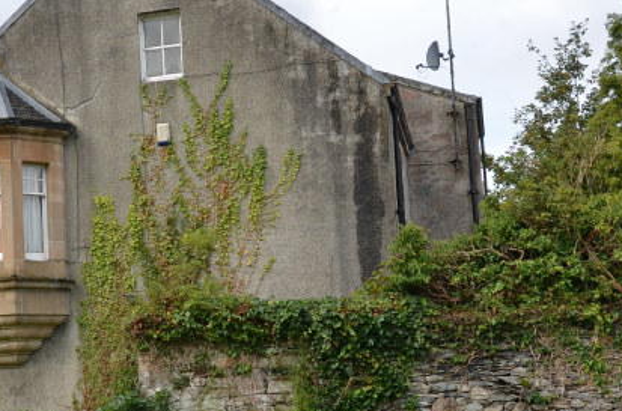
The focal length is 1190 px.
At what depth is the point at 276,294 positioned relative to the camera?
2107cm

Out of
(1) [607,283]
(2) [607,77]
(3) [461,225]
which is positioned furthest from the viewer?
(2) [607,77]

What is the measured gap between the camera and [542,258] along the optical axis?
17.9 meters

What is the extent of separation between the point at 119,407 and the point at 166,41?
24.3 feet

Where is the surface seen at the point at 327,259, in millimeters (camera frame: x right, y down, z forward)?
(282, 959, 21063)

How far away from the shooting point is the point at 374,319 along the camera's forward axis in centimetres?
1801

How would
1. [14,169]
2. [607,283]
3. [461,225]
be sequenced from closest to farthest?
1. [607,283]
2. [14,169]
3. [461,225]

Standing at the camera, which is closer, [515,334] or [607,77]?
[515,334]

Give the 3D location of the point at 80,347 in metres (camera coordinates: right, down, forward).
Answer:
(-4.11, 2.52, 20.89)

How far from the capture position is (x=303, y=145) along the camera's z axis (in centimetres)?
2136

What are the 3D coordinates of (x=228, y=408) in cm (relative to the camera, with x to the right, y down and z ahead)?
(-129, 317, 1836)

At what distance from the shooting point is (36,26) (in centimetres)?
2252

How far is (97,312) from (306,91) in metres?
5.44

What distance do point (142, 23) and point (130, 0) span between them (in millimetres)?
472

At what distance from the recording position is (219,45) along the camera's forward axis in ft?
71.8

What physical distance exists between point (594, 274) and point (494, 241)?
1.55 m

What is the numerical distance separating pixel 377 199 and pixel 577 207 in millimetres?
4103

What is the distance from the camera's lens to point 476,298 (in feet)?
59.1

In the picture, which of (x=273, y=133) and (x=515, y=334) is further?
(x=273, y=133)

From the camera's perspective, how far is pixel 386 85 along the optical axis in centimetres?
2126

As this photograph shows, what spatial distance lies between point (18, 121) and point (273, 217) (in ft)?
15.8

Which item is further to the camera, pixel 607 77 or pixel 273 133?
pixel 607 77

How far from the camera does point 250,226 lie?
70.1 ft
